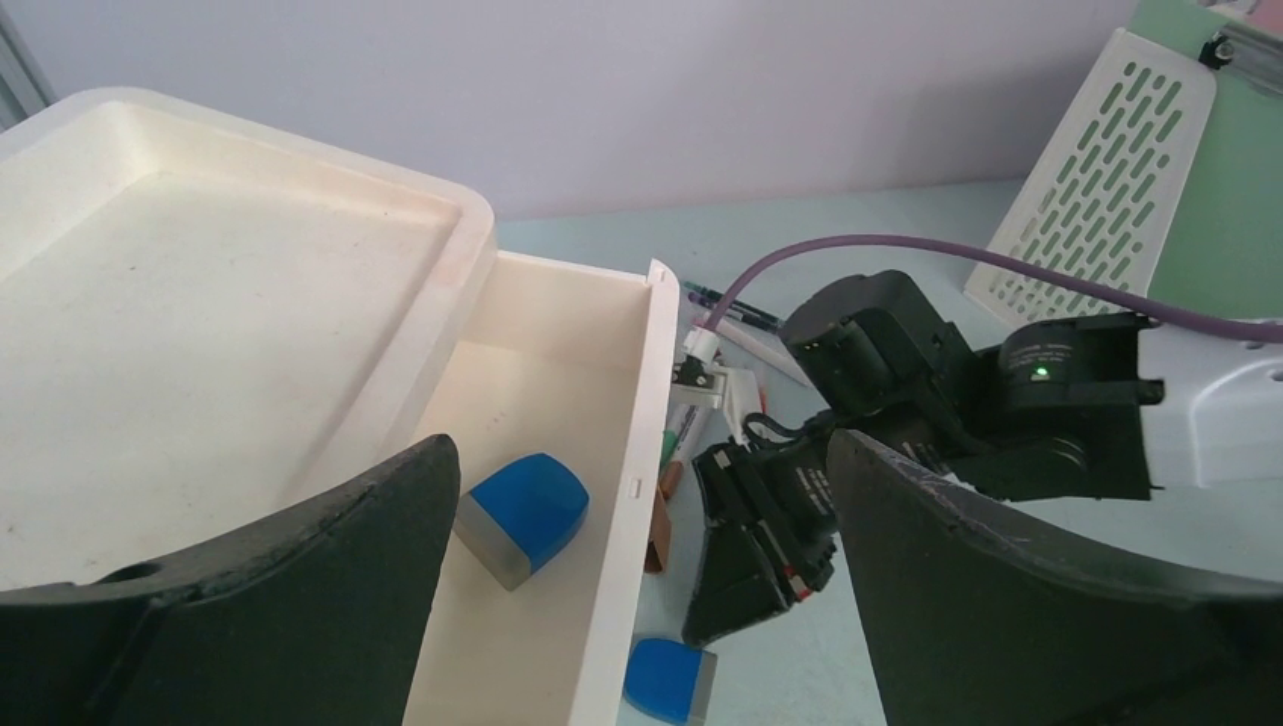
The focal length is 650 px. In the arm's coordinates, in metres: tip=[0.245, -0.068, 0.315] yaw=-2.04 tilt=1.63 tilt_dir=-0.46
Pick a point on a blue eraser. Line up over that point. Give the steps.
Blue eraser: pixel (522, 510)
Spot straight below the gripper: (619, 602)
Error right in the picture ≈ -0.041 m
Error up in the picture ≈ 0.055 m
Picture right, in the arm's axes = (cos(yaw), sin(yaw)) = (cos(-2.04), sin(-2.04)) = (-0.452, -0.892)
Picture up, in the arm's axes = (-sin(yaw), cos(yaw)) = (0.892, -0.452)
Move = error right * picture right + error up * picture up = -0.041 * (-0.452, -0.892) + 0.055 * (0.892, -0.452) = (0.068, 0.012) m
Target = tip + move = (0.245, -0.068) + (0.068, 0.012) = (0.313, -0.056) m
Length of the move = sqrt(0.068^2 + 0.012^2) = 0.069 m
Already lined up (within 0.02 m)? 0.069 >= 0.02, so no
